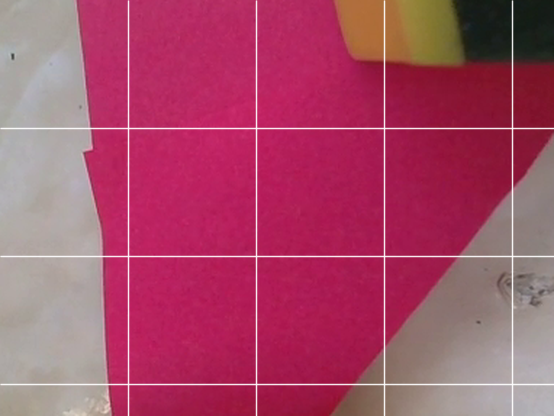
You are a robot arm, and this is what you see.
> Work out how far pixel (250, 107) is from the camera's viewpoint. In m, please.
0.098
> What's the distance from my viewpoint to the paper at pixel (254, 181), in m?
0.095
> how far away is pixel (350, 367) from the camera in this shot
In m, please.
0.091
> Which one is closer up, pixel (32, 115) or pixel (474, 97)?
pixel (474, 97)
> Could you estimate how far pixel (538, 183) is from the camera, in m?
0.102
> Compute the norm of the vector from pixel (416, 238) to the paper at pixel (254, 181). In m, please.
0.027
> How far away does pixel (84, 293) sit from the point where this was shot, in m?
0.108
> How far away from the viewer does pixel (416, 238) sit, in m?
0.092
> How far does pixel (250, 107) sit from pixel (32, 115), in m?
0.047
